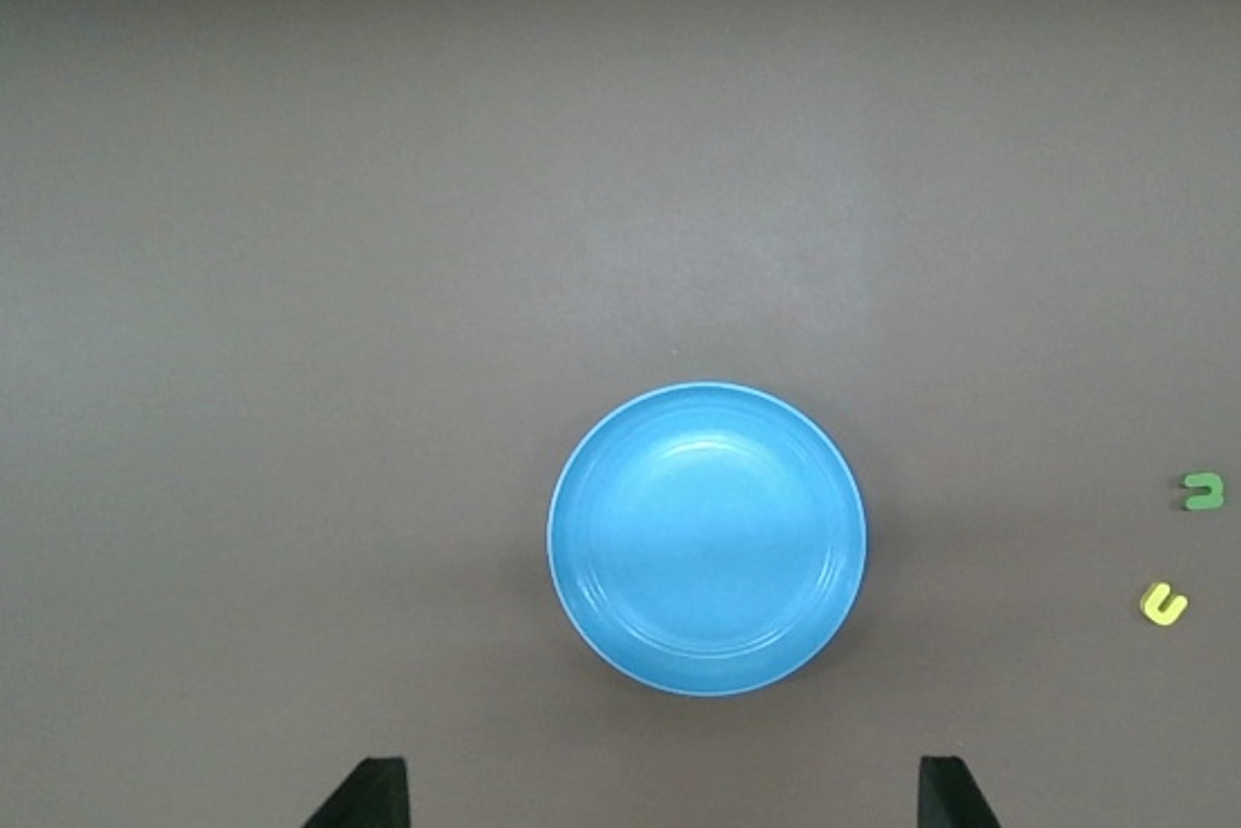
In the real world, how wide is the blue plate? 19.8 centimetres.
